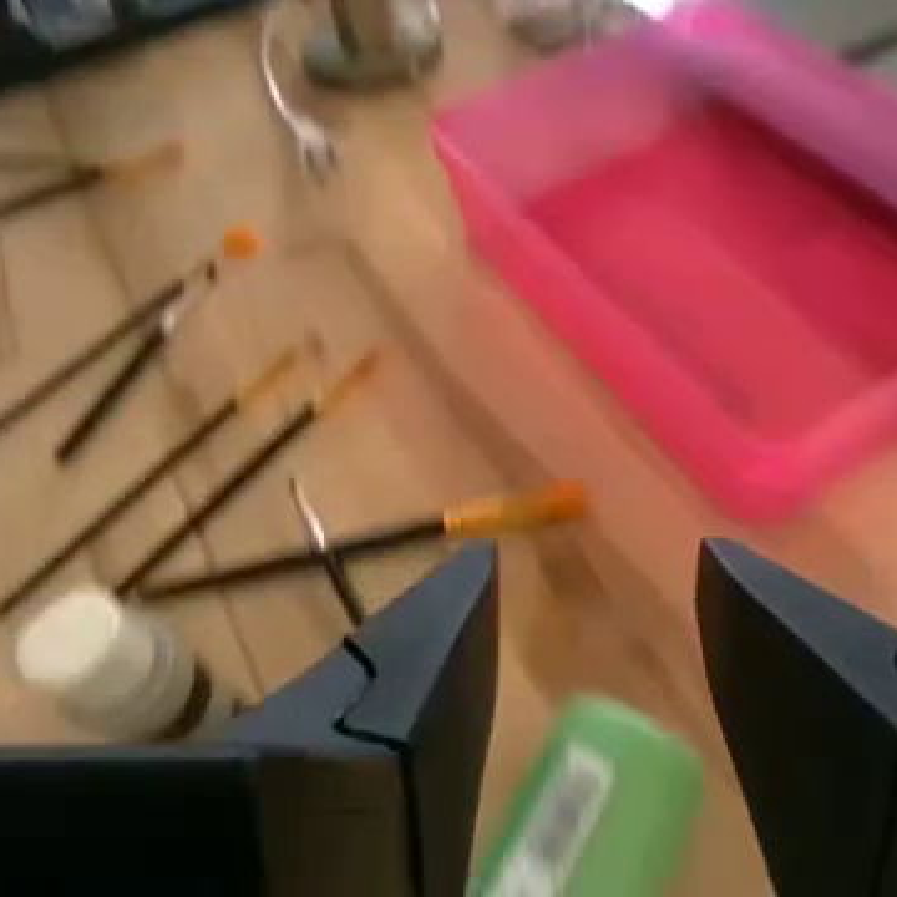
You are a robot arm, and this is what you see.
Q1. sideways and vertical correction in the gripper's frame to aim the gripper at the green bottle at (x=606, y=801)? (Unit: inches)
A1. 0.3 inches right, then 4.5 inches down.

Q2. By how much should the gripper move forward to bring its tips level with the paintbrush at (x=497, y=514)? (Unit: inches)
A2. 7.9 inches.

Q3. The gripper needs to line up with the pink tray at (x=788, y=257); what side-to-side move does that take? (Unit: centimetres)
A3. 11.4 centimetres right.

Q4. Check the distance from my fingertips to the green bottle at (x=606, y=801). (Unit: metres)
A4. 0.139 metres.

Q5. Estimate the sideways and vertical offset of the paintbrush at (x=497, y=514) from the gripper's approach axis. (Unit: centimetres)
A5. 2.8 centimetres left, then 8.7 centimetres down.

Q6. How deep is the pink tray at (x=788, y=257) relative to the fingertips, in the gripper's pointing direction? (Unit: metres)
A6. 0.319 metres.

